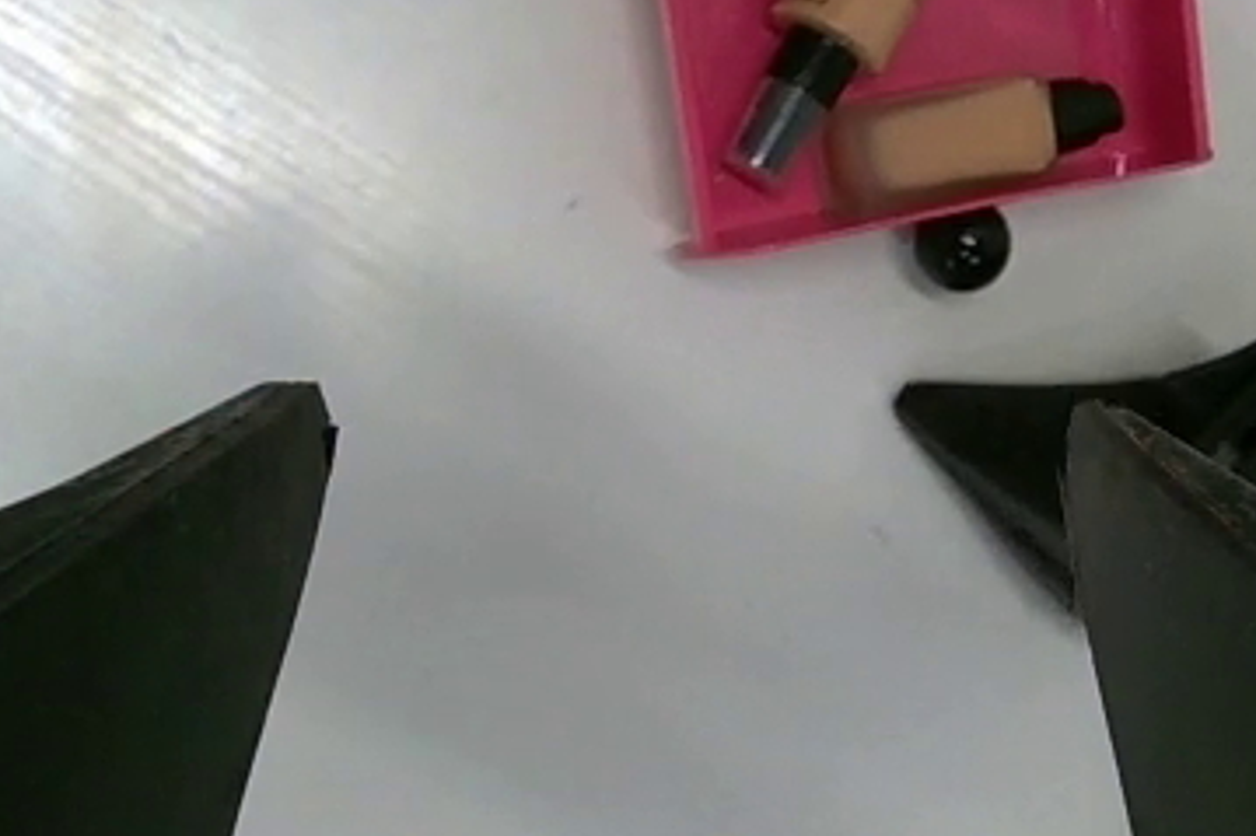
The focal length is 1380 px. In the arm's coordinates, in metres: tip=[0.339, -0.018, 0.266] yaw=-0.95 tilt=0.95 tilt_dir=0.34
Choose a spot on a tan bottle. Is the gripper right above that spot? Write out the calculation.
Tan bottle: at (988, 134)
Going straight down, the gripper lands at: (401, 342)
Error right in the image ≈ 0.163 m
Error up in the image ≈ 0.062 m
Image right, in the arm's axes = (cos(yaw), sin(yaw)) = (cos(-0.95), sin(-0.95)) = (0.582, -0.813)
Image up, in the arm's axes = (-sin(yaw), cos(yaw)) = (0.813, 0.582)
Move = error right * image right + error up * image up = 0.163 * (0.582, -0.813) + 0.062 * (0.813, 0.582) = (0.145, -0.096) m
New position = tip + move = (0.339, -0.018) + (0.145, -0.096) = (0.484, -0.114) m
Distance to move = sqrt(0.145^2 + (-0.096)^2) = 0.174 m
Lined up (within 0.02 m)? 0.174 >= 0.02, so no
